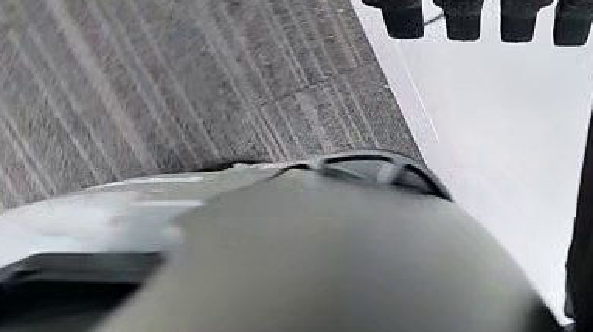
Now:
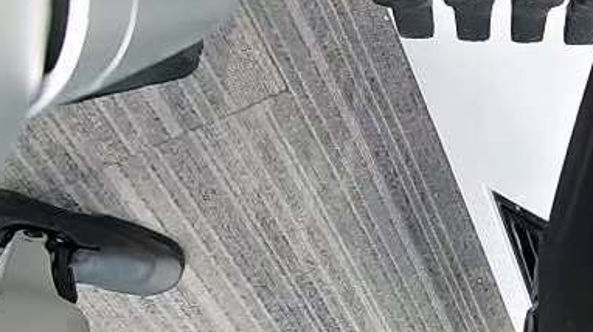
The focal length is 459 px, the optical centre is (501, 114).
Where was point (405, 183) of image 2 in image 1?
out of view
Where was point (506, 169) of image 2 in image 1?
out of view
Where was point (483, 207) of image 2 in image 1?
out of view
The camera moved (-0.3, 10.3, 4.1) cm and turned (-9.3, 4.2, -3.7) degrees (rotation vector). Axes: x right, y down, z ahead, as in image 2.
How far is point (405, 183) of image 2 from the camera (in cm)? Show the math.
Match in image 1: out of view, so can't triangulate
Depth ≈ 62.4 cm
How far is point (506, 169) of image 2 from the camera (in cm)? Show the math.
Match in image 1: out of view, so can't triangulate
Depth ≈ 49.8 cm
